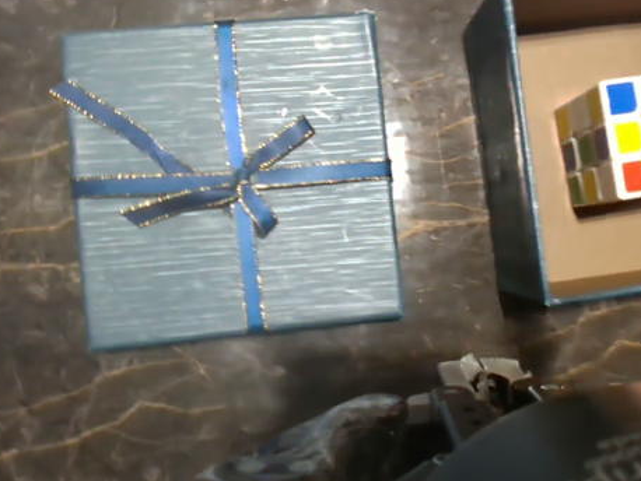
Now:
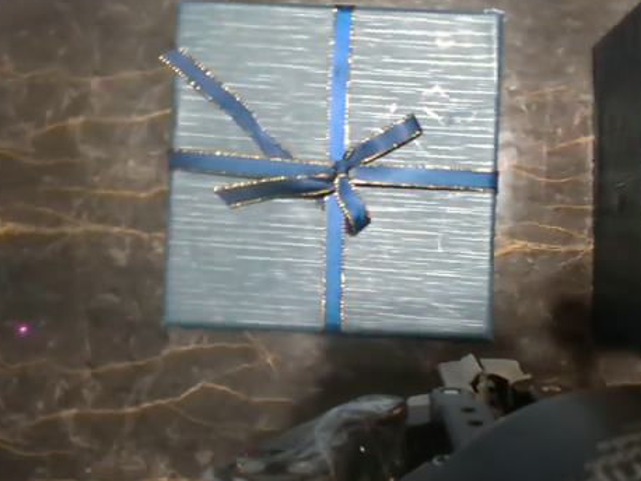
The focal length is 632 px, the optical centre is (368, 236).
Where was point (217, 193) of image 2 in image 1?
[124, 215]
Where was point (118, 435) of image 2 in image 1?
[63, 468]
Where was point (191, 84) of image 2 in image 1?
[83, 113]
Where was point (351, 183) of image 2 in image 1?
[254, 188]
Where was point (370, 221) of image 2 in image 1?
[277, 222]
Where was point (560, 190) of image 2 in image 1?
[452, 169]
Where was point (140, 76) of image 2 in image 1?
[34, 112]
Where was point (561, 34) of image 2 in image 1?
[432, 25]
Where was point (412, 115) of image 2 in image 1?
[302, 117]
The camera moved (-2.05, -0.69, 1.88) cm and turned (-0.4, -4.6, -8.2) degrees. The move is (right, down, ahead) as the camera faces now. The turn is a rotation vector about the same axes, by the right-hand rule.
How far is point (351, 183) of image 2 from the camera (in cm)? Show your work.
In image 1: (254, 188)
Lens distortion: small
With the camera's turn undone = (254, 188) rotated by (0.4, 4.6, 8.2) degrees = (314, 172)
Disparity in x = 314 − 351 = -37 px
Pixels from centre = 314 − 368 = -54 px
Depth = (focal length × move right − pixels from centre × move ahead) ÷ disparity = (632 × (-2.05) − (-54) × 1.88) ÷ (-37) = (-1295.6 − (-101.52)) ÷ (-37) = -1194.08 ÷ (-37) = 32.3 cm
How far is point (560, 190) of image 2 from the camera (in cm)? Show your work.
In image 1: (452, 169)
Lens distortion: small
With the camera's turn undone = (452, 169) rotated by (0.4, 4.6, 8.2) degrees = (513, 180)
Disparity in x = 513 − 560 = -47 px
Pixels from centre = 513 − 368 = 145 px
Depth = (focal length × move right − pixels from centre × move ahead) ÷ disparity = (632 × (-2.05) − 145 × 1.88) ÷ (-47) = (-1295.6 − 272.6) ÷ (-47) = -1568.2 ÷ (-47) = 33.4 cm
